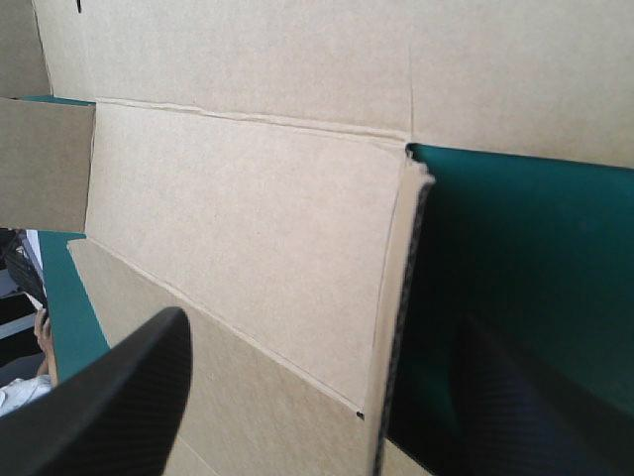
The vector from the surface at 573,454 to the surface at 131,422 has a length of 7.1 cm.
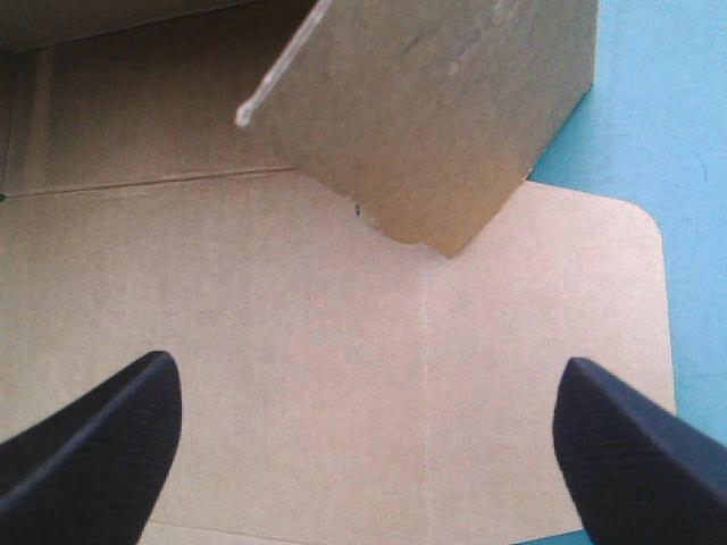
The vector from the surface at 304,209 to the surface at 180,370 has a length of 10.8 cm.
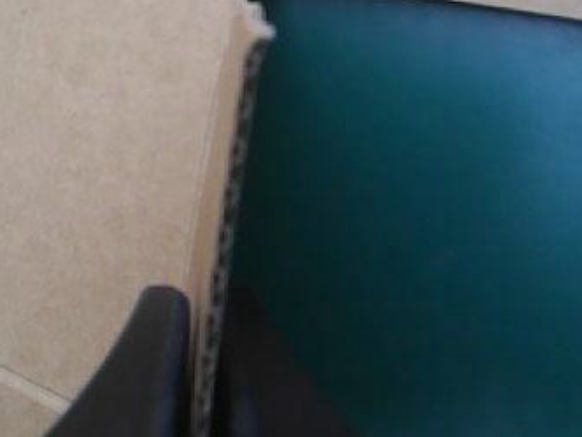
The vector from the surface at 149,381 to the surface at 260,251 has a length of 7.8 cm.
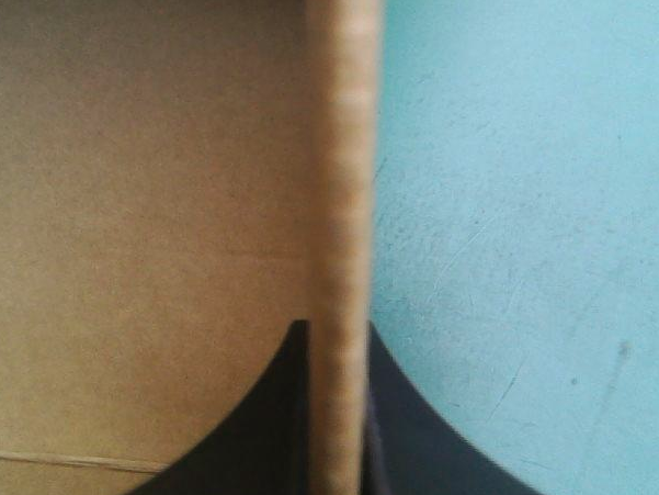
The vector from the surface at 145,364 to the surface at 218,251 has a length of 4.6 cm.
